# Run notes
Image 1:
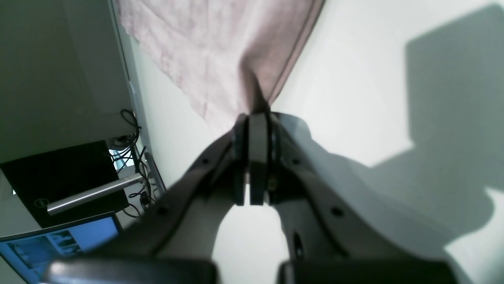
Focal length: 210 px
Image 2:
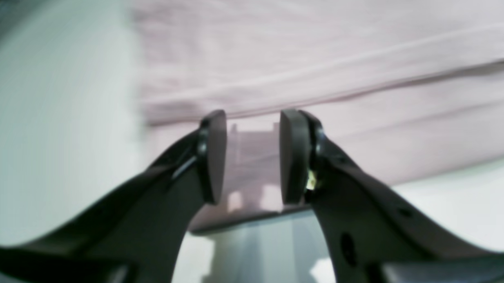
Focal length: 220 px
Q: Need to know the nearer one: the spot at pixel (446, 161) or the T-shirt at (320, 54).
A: the spot at pixel (446, 161)
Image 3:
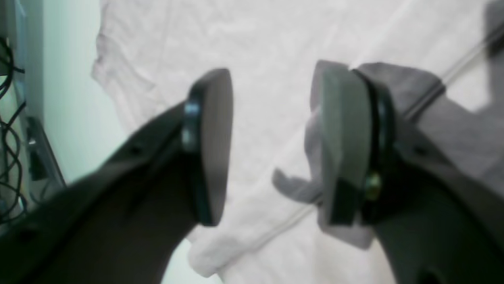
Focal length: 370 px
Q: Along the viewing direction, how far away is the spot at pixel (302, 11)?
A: 15.6 centimeters
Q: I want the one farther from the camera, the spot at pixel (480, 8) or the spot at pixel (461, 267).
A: the spot at pixel (480, 8)
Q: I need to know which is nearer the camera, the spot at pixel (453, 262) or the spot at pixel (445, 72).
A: the spot at pixel (453, 262)
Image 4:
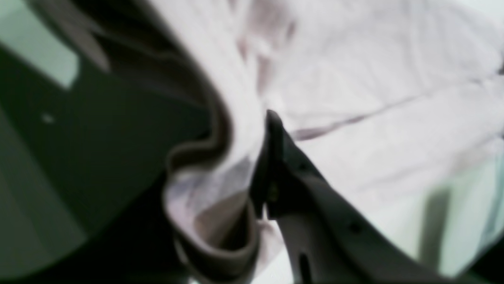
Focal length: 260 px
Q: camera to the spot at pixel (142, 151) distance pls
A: 11.4 centimeters
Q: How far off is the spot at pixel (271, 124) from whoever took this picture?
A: 10.5 centimeters
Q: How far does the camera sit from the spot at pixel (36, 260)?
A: 9.8 centimeters
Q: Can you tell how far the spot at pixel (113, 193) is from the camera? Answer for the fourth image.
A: 10.9 centimeters
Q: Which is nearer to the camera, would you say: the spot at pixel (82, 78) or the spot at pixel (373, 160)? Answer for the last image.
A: the spot at pixel (82, 78)
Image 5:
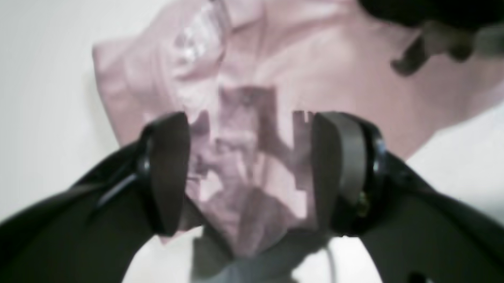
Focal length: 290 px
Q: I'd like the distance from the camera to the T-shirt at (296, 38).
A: 20.9 centimeters
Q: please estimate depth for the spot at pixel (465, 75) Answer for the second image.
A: 14.7 centimeters
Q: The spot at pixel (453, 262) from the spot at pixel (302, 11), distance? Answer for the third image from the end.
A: 12.2 centimeters
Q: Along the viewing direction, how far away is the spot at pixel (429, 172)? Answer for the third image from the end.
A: 7.3 centimeters
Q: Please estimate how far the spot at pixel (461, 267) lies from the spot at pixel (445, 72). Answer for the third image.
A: 7.2 centimeters
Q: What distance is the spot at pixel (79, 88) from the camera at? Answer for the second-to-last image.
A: 9.8 centimeters
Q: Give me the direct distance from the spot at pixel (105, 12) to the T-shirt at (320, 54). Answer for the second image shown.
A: 30.7 centimeters
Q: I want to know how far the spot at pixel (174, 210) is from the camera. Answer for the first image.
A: 6.2 centimeters
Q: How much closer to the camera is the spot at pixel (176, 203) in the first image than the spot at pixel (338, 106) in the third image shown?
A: 2.5 centimeters
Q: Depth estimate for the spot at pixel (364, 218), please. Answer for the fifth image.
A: 8.4 centimeters
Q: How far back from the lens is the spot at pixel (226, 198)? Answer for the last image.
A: 18.7 centimeters
